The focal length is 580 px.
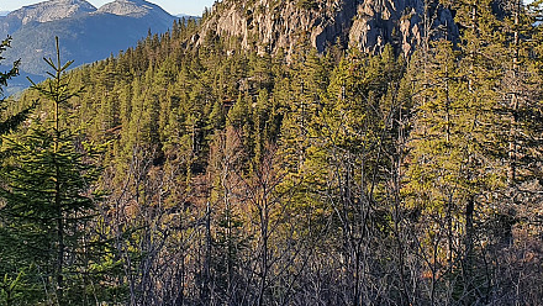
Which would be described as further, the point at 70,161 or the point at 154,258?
the point at 70,161

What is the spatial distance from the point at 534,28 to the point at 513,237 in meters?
7.08

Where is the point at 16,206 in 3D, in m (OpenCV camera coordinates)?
(-4.37, 0.90, 10.16)

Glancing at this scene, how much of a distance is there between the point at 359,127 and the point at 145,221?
17095mm

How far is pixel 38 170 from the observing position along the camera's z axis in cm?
996

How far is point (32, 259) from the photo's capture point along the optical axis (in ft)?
32.5

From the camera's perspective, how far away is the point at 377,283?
17.3 ft

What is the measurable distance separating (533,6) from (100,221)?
53.0ft

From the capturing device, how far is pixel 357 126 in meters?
23.6

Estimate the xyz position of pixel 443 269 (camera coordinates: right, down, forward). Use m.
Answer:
(1.64, 1.09, 5.52)

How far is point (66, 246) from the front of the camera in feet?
33.6

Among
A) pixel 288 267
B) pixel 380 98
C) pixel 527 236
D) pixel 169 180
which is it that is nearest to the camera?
pixel 288 267

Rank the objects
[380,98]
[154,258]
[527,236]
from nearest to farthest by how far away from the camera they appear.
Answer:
1. [154,258]
2. [380,98]
3. [527,236]

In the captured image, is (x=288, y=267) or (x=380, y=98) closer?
(x=288, y=267)

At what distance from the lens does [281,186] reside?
25.7 metres

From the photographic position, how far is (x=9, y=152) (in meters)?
12.3

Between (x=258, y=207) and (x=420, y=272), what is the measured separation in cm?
190

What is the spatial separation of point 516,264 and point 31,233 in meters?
10.3

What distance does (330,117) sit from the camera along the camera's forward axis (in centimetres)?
2161

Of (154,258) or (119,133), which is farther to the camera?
(119,133)

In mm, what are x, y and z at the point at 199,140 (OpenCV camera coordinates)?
(-6393, -1248, 51825)

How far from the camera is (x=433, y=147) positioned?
810 inches

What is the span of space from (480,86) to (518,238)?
5.25 meters
